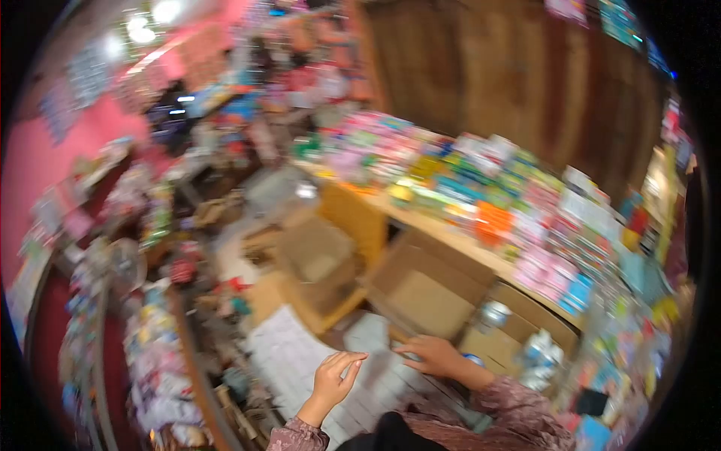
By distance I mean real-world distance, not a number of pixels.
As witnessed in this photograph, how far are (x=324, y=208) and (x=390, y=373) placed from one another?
1.057 meters

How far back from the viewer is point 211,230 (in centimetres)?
220.1

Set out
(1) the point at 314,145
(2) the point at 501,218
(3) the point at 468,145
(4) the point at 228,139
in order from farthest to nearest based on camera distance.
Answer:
(4) the point at 228,139
(1) the point at 314,145
(3) the point at 468,145
(2) the point at 501,218

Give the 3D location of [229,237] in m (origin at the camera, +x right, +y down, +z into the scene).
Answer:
(-1.264, 0.126, 2.148)

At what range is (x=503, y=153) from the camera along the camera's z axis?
0.775 metres

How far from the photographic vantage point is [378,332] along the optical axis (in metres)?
1.395

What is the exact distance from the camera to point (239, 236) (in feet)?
6.912

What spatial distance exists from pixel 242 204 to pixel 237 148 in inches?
29.84

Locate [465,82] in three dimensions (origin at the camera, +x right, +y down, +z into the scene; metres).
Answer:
(1.309, -1.636, 2.036)

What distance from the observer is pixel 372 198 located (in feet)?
3.087

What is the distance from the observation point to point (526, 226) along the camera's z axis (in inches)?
24.20

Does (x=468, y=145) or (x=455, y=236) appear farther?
(x=468, y=145)

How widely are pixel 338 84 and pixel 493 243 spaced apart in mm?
1216

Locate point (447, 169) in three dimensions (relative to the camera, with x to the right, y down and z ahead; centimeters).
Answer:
(39.4, -22.6, 86.8)

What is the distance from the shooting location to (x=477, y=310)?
699 millimetres

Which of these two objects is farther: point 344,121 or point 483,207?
point 344,121

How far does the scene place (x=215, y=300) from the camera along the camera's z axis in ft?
4.882

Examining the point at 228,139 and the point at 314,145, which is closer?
the point at 314,145

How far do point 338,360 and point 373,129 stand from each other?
44.23 inches

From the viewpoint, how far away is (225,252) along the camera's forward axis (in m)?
2.088

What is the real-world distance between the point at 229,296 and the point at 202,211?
1248 millimetres

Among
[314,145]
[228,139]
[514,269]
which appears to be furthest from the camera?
[228,139]

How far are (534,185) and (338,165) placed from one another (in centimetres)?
92.9
